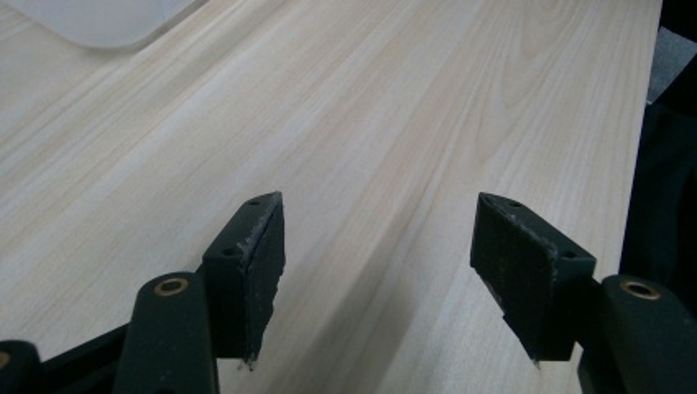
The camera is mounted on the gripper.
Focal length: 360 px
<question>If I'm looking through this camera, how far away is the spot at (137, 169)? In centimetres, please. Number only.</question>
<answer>13.0</answer>
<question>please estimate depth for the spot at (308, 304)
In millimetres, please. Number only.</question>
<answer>119</answer>
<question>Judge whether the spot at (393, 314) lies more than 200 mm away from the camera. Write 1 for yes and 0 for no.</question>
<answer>0</answer>
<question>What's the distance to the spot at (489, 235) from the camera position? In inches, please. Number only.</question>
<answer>3.6</answer>
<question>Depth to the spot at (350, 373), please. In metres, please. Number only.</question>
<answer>0.112</answer>
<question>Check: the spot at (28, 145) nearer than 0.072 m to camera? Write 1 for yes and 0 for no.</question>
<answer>0</answer>
